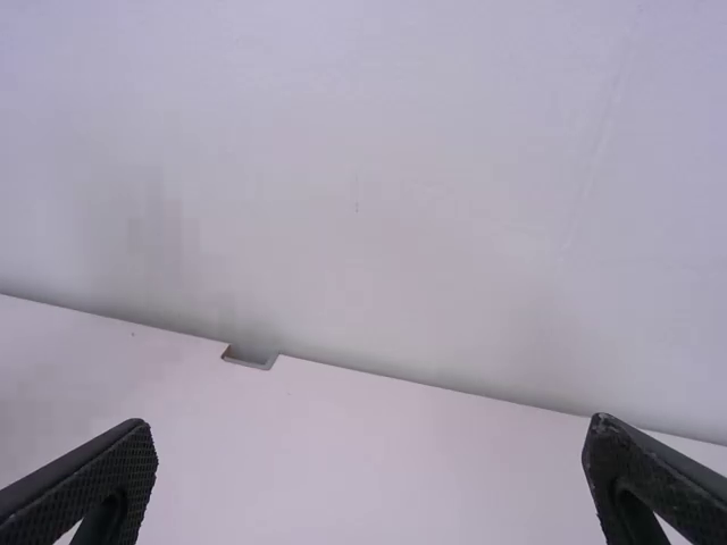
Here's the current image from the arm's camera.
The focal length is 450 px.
Estimate the distance from the camera to the spot at pixel (243, 504). Use centimeters. Just the number.
38.4
Estimate the distance from the camera to the spot at pixel (245, 369). Use centimeters. Just the number.
52.4
Estimate the distance from the camera to the spot at pixel (357, 39). Use centimeters. Just the number.
38.5
Estimate the distance from the camera to the spot at pixel (1, 191). Use centimeters. Just the number.
55.4
